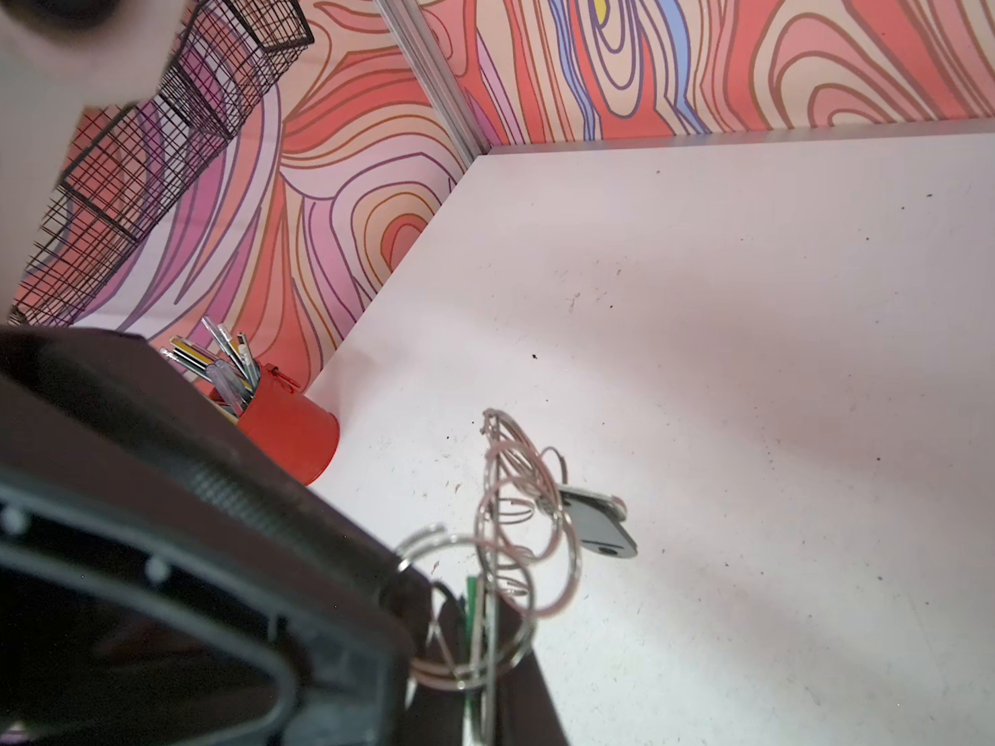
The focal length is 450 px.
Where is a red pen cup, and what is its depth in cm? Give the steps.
Location: (291, 428)
Opposite edges: (254, 395), (330, 461)
Size in the image = √((330 − 254)² + (461 − 395)²) = 101 px
Physical size ≈ 10.8 cm
Depth = focal length × physical size / size in the image = 450 × 10.8 / 101 = 48.1 cm
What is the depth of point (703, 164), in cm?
46.6
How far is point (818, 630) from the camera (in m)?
0.242
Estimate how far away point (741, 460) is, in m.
0.305
